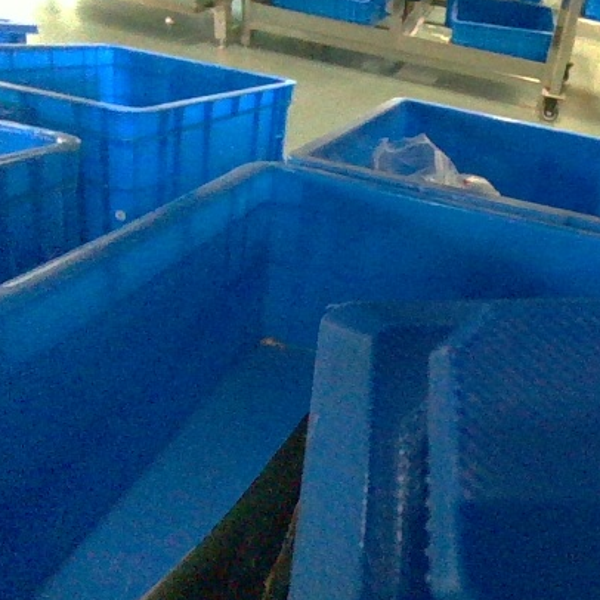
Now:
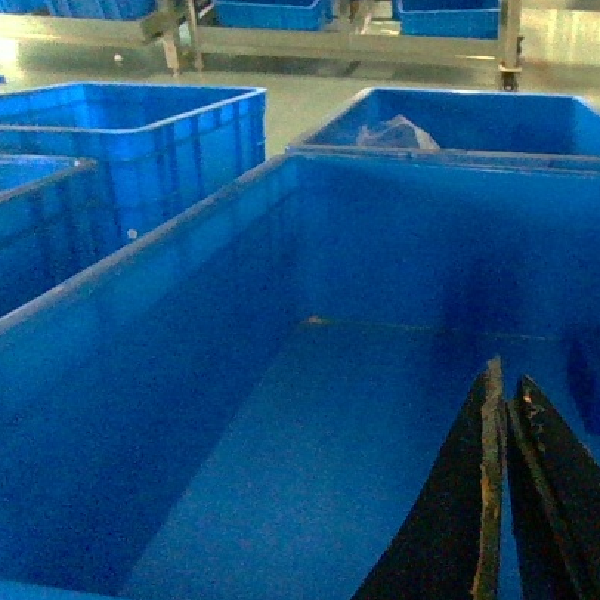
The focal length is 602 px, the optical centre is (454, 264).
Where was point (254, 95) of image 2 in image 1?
[281, 86]
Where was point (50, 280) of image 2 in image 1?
[6, 263]
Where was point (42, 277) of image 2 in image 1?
out of view
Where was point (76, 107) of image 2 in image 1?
[101, 69]
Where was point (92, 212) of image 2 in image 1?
[66, 194]
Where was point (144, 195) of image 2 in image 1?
[137, 178]
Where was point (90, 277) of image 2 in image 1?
out of view
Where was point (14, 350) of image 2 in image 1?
out of view
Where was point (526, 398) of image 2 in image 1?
on the gripper
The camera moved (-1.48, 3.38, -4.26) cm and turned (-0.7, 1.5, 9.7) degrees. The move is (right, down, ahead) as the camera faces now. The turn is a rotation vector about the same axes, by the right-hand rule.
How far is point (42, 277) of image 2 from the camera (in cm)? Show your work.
Same point in image 1: out of view, so can't triangulate
Depth by eye ≈ 41.9 cm
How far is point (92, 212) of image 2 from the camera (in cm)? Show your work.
Same point in image 1: (66, 194)
Lens distortion: small
With the camera's turn undone = (66, 194) rotated by (0.7, -1.5, -9.7) degrees = (36, 254)
Parallax in x = 36 - 92 = -56 px
Pixels from centre = 36 - 454 = -418 px
Depth = (focal length × move right - pixels from centre × move ahead) / parallax = (602 × (-1.48) - (-418) × (-4.26)) / (-56) = (-890.96 - 1780.68) / (-56) = -2671.64 / (-56) = 47.7 cm
